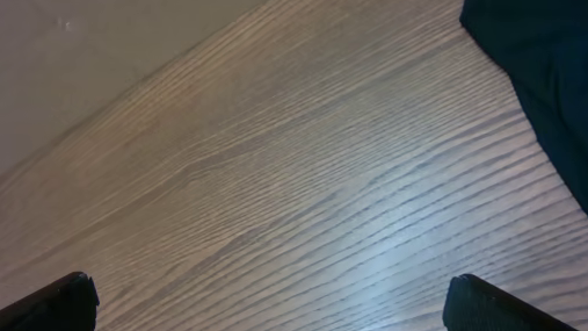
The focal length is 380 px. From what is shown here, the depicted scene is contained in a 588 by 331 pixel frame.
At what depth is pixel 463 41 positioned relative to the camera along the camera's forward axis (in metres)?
0.35

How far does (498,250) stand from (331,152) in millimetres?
163

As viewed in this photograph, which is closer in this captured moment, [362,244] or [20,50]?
[362,244]

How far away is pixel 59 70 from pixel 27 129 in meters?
0.13

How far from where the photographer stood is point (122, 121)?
50.0cm

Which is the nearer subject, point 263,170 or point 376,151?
point 376,151

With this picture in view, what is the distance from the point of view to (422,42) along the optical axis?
1.210 ft

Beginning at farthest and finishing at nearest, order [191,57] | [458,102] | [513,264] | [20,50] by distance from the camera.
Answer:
[191,57]
[20,50]
[458,102]
[513,264]

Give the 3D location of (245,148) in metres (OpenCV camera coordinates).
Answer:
(-0.055, -0.019, 0.416)

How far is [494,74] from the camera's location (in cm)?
33.7

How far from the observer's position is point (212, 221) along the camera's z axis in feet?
1.34

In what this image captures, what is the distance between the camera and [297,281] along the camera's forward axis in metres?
0.36

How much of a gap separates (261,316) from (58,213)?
33.9cm

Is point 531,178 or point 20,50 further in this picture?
point 20,50

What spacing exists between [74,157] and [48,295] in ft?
1.70

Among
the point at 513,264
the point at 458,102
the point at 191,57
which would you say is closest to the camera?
the point at 513,264

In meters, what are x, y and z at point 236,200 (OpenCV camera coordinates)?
(-0.063, 0.037, 0.404)

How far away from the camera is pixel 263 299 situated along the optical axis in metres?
0.37

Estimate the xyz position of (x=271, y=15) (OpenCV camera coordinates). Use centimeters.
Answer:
(-2.7, -18.0, 44.5)

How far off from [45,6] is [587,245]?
1.674 feet

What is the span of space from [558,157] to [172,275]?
1.244ft

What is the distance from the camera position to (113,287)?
0.44 meters

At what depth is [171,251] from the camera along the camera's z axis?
419mm
